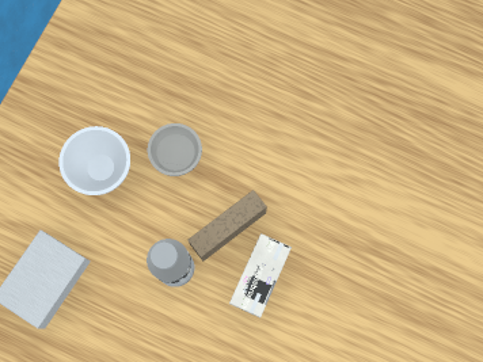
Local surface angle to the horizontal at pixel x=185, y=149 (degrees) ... 0
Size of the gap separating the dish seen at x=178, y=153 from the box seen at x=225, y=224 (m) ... 0.077
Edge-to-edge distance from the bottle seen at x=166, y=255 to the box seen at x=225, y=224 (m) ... 0.008
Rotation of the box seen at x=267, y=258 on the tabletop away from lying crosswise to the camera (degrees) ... 66
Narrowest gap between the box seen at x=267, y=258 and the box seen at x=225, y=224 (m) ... 0.019
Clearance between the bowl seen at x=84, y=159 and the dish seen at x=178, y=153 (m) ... 0.026
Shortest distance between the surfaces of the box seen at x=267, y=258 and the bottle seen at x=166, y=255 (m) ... 0.060
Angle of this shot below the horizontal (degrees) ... 76
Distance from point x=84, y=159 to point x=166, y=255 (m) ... 0.229
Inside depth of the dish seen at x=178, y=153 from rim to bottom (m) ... 0.014
